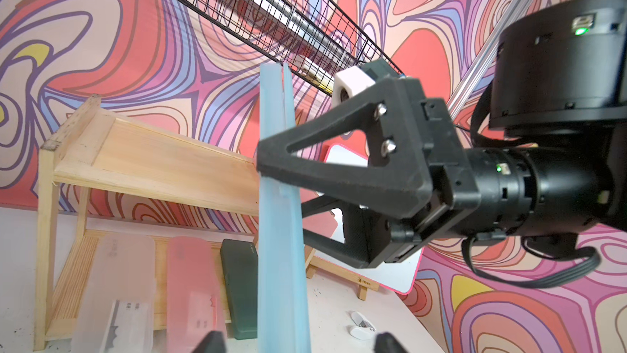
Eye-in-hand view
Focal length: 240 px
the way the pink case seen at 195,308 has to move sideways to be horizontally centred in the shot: right.
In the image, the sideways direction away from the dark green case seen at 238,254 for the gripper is right.
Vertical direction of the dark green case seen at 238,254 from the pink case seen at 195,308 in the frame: up
